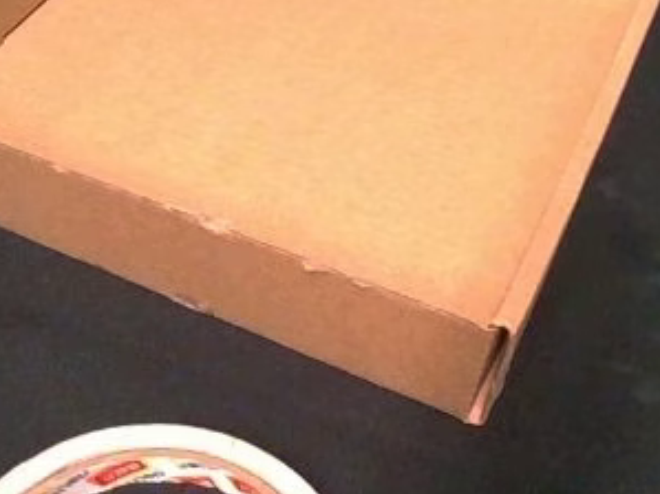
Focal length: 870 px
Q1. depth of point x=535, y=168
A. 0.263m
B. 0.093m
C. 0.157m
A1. A.

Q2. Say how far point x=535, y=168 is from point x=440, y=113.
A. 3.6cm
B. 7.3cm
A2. A.

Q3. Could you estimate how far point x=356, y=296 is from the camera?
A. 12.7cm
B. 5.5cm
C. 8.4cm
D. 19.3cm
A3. D.

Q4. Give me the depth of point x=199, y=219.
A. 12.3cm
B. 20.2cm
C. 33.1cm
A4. B.

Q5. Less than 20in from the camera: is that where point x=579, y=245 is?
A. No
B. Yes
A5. B.

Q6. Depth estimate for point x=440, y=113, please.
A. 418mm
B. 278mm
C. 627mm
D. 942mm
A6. B.

